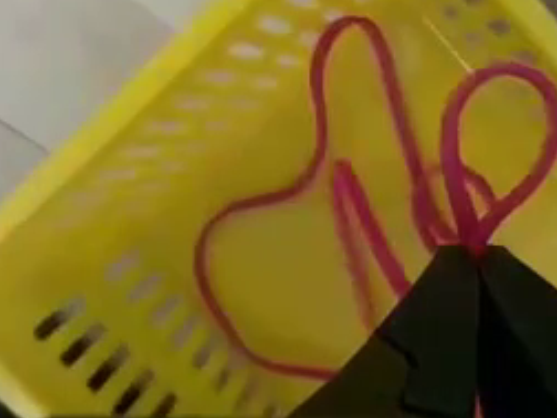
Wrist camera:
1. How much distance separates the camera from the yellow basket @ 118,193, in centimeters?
15.1 centimeters
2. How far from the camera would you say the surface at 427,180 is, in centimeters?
16.9 centimeters
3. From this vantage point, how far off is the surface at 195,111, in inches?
5.5 inches
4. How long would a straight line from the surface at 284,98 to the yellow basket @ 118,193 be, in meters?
0.043 meters
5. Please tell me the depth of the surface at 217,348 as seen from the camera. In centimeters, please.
18.3 centimeters
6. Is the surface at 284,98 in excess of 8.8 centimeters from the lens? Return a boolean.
true
